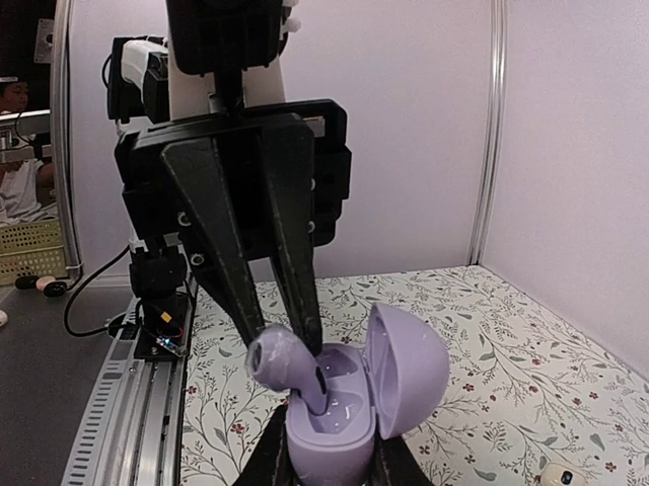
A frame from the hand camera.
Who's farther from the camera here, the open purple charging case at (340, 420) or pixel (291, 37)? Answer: Pixel (291, 37) is farther.
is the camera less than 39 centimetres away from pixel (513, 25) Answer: nope
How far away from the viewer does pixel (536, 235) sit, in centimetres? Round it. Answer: Looks like 70 centimetres.
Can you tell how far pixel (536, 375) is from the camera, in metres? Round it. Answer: Close to 0.44 metres.
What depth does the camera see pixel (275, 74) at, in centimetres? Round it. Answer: 13 centimetres, roughly.
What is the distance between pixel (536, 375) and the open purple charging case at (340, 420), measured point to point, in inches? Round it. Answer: Estimated: 20 inches.
